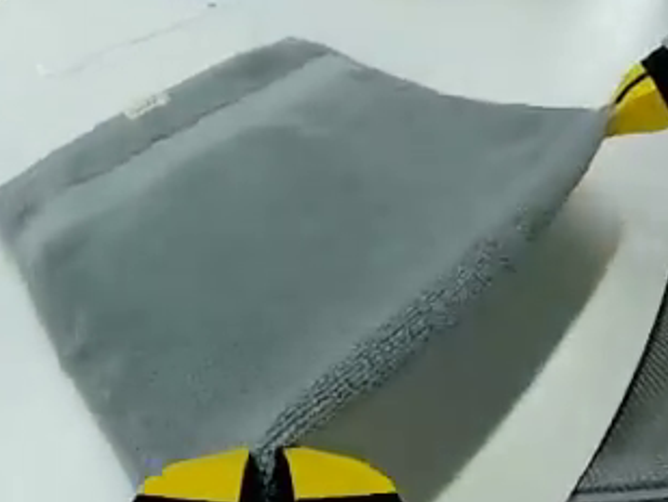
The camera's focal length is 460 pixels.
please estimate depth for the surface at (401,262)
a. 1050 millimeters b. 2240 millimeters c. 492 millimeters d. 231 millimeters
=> d
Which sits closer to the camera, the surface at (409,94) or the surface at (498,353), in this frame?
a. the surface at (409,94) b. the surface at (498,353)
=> b
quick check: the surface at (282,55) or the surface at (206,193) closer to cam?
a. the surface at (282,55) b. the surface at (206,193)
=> b
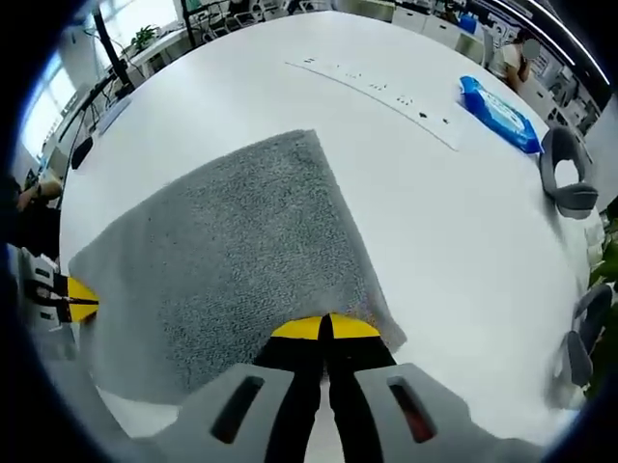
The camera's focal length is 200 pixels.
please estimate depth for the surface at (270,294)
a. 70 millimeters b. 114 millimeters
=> b
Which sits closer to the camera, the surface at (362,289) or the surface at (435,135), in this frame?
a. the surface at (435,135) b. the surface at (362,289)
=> b
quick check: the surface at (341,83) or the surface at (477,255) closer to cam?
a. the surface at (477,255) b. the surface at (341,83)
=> a
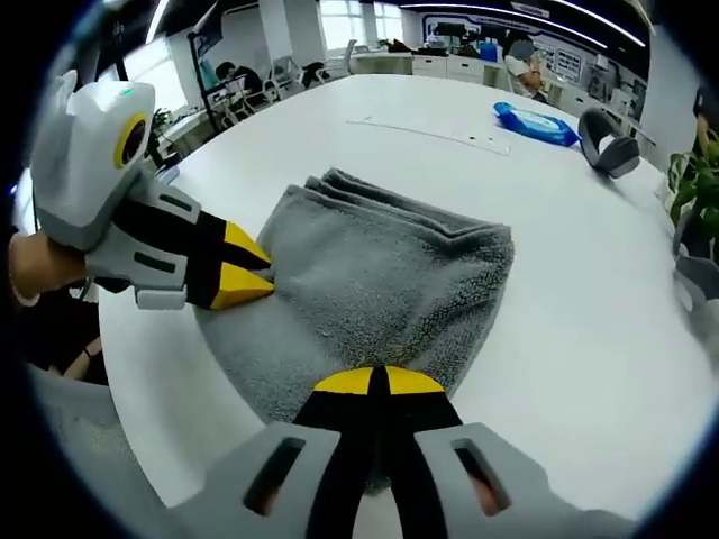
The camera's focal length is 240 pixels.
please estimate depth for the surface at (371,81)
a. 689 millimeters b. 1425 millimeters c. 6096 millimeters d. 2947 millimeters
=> a
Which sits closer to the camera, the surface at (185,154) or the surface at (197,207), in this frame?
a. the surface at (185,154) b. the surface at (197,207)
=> b
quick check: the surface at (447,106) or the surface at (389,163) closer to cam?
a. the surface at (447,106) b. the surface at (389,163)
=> b
